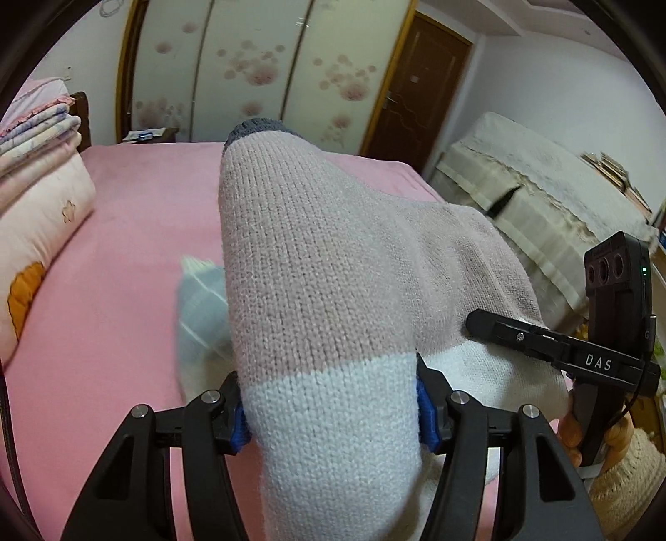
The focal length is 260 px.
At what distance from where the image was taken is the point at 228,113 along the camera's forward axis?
148.4cm

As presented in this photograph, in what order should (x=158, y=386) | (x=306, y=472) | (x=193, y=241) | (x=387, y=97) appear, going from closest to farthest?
(x=306, y=472), (x=158, y=386), (x=193, y=241), (x=387, y=97)

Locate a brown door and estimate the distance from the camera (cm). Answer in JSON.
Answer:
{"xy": [416, 92], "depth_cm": 210.6}

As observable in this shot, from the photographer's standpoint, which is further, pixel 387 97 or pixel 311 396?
pixel 387 97

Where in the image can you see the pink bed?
[104, 258]

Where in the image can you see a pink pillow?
[38, 233]

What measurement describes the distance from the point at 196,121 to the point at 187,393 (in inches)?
76.87

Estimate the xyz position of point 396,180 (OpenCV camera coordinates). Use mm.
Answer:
(327, -517, 1206)

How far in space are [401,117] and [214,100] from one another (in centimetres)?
195.2

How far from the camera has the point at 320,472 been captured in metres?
0.064

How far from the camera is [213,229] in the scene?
0.637 m

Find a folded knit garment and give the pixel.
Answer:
[316,266]

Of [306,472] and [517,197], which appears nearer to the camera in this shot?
[306,472]

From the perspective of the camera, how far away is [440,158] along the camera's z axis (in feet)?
6.016

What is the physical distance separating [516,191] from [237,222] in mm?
1700

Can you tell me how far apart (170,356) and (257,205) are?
0.406m

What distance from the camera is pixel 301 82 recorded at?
1441 millimetres

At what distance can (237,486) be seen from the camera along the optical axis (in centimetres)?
25.2

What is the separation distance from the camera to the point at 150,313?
0.410 m

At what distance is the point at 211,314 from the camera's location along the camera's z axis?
358 mm

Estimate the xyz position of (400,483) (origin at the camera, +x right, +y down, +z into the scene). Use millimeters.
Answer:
(24, 72, 67)
